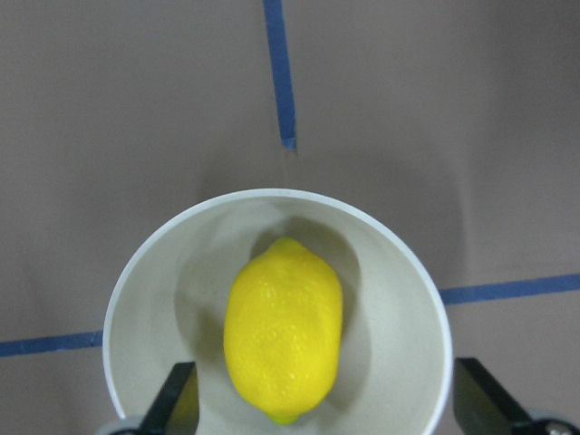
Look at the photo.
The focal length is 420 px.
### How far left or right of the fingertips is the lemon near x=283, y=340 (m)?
0.016 m left

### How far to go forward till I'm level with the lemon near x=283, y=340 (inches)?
about 1.3 in

